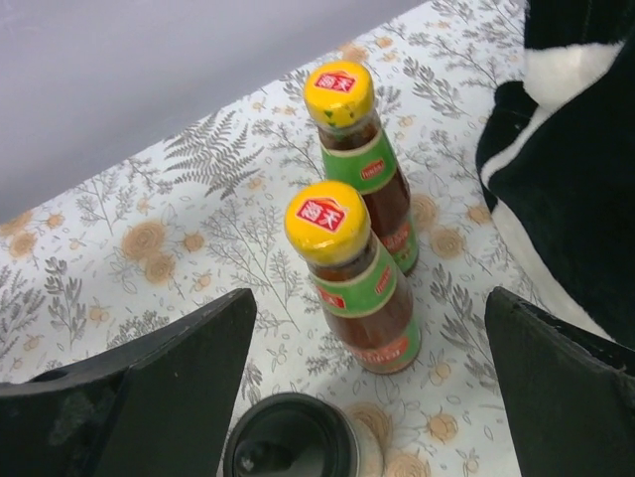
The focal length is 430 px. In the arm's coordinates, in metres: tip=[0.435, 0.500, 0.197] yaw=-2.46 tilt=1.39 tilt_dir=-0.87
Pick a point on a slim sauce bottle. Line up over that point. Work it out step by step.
Slim sauce bottle: pixel (358, 278)
Spot straight below the gripper: (411, 394)
Gap right in the image ≈ -0.008 m
Gap up in the image ≈ 0.020 m
Image right, in the arm's axes = (cos(yaw), sin(yaw)) = (cos(-2.46), sin(-2.46)) = (-0.777, -0.630)
Image up, in the arm's axes = (-sin(yaw), cos(yaw)) = (0.630, -0.777)
Move = gap right × image right + gap up × image up = -0.008 × (-0.777, -0.630) + 0.020 × (0.630, -0.777) = (0.019, -0.010) m
Target = tip + move = (0.435, 0.500) + (0.019, -0.010) = (0.454, 0.490) m
Distance to move = √(0.019² + (-0.010)²) = 0.021 m
Already lined up (within 0.02 m)? 0.021 ≥ 0.02, so no
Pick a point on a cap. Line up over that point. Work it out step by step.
Cap: pixel (338, 84)
Spot straight below the gripper: (411, 394)
Gap right in the image ≈ -0.012 m
Gap up in the image ≈ 0.101 m
Image right, in the arm's axes = (cos(yaw), sin(yaw)) = (cos(-2.46), sin(-2.46)) = (-0.777, -0.630)
Image up, in the arm's axes = (-sin(yaw), cos(yaw)) = (0.630, -0.777)
Move = gap right × image right + gap up × image up = -0.012 × (-0.777, -0.630) + 0.101 × (0.630, -0.777) = (0.073, -0.071) m
Target = tip + move = (0.435, 0.500) + (0.073, -0.071) = (0.508, 0.429) m
Distance to move = √(0.073² + (-0.071)²) = 0.102 m
Already lined up (within 0.02 m)? 0.102 ≥ 0.02, so no
